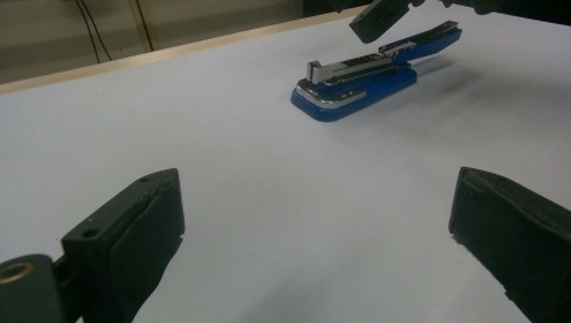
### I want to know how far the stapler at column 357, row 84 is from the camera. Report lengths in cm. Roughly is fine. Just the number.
27

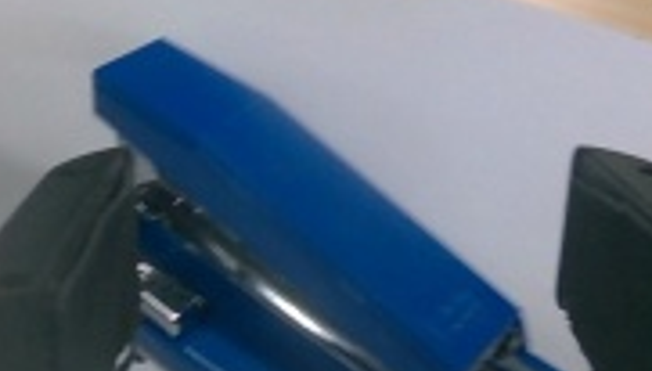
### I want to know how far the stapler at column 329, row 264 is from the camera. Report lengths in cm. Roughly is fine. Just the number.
15

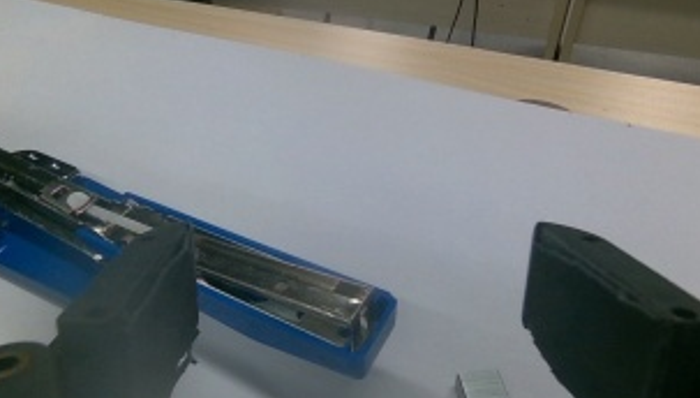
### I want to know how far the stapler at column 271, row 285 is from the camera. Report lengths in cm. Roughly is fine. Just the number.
14

